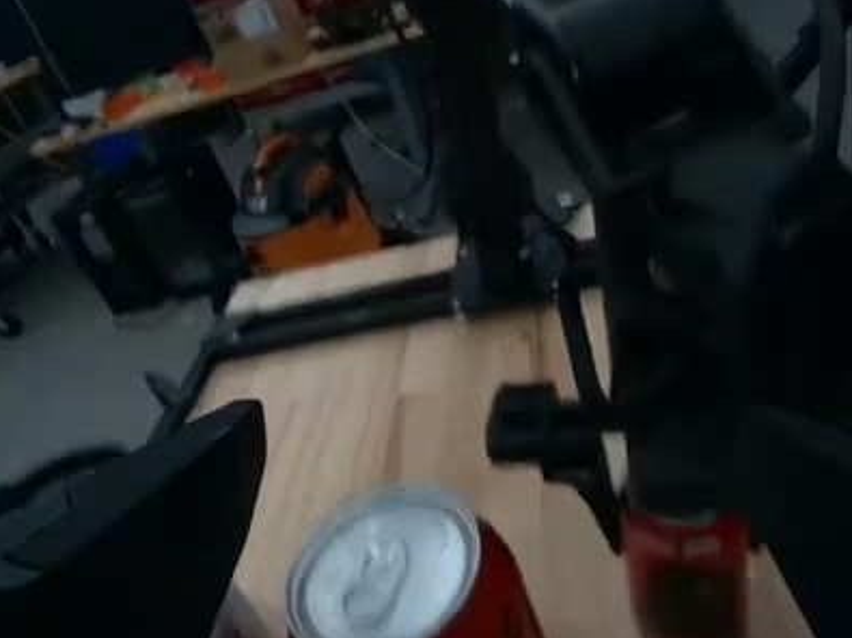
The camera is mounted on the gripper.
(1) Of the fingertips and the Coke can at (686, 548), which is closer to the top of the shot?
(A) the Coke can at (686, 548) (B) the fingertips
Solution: B
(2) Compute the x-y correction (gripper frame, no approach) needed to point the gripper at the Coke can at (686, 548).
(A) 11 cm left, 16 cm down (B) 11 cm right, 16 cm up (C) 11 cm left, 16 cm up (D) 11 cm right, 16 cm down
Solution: D
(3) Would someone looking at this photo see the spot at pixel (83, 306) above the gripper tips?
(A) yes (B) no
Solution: A
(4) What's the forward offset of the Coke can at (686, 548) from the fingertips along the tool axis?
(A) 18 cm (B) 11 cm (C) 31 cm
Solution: A
